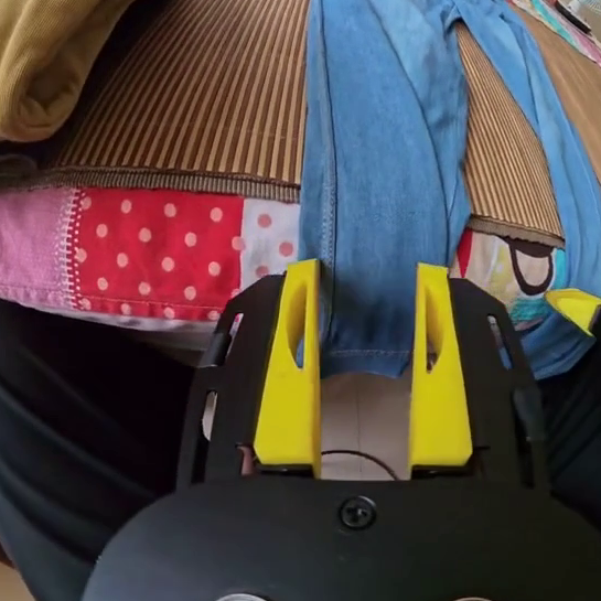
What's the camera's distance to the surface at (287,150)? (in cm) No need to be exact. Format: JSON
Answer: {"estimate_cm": 22}
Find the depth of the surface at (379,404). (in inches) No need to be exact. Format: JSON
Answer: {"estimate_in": 36}
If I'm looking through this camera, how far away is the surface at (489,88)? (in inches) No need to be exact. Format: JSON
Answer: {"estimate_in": 12}
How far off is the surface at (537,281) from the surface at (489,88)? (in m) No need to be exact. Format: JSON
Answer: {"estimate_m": 0.29}
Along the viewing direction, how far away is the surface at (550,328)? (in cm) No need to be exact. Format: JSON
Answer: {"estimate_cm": 28}
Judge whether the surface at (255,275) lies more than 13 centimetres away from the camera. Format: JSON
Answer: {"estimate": true}
